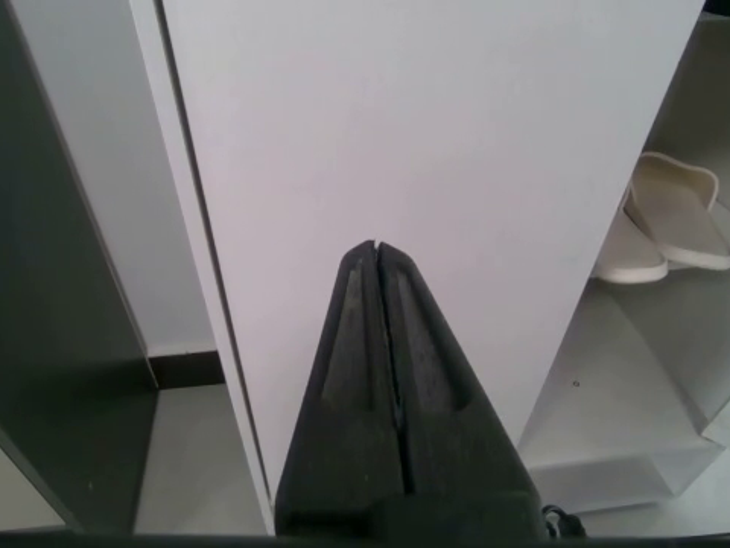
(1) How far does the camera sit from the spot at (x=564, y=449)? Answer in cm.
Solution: 53.4 cm.
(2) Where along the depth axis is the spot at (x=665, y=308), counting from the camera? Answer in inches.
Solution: Approximately 23.6 in.
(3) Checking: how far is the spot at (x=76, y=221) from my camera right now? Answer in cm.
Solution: Its depth is about 50.6 cm.
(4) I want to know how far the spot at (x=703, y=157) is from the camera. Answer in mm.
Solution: The camera is 535 mm from the spot at (x=703, y=157).
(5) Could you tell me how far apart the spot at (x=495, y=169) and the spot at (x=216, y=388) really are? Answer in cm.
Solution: Roughly 59.3 cm in a straight line.
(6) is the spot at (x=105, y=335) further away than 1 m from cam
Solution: no
